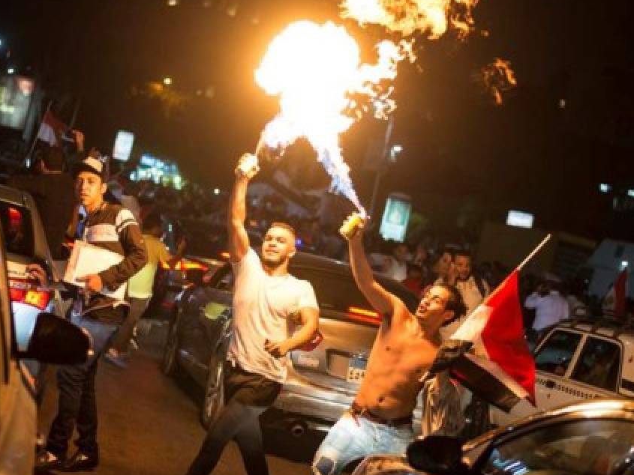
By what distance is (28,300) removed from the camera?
701cm

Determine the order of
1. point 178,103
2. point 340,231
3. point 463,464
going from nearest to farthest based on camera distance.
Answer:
point 463,464, point 340,231, point 178,103

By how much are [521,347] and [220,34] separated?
237 feet

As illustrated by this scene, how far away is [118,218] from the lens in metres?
7.15

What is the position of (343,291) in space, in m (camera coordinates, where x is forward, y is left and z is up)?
(9.37, -0.24, -0.50)

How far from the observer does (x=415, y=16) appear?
38.9ft

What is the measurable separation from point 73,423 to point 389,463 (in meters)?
3.09

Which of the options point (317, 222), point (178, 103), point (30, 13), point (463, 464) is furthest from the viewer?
point (178, 103)

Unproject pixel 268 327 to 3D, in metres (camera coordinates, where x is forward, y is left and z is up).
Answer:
(6.42, 0.30, -0.56)

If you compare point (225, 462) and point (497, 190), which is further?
point (497, 190)

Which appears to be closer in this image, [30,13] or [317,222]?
[317,222]

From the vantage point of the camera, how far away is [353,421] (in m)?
6.01

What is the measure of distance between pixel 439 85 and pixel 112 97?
16.8 m

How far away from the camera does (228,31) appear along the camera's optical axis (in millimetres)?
76728

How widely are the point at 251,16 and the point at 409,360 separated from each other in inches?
2946

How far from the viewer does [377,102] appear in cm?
1464

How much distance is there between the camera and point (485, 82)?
14939 millimetres

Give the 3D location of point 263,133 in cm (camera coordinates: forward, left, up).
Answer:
(712, 37, 72)

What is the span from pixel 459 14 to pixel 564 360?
4764 millimetres

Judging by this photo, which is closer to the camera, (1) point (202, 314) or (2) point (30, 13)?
(1) point (202, 314)

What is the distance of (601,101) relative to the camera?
45.0m

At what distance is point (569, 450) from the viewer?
149 inches

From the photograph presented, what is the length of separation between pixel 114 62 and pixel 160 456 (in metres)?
46.0
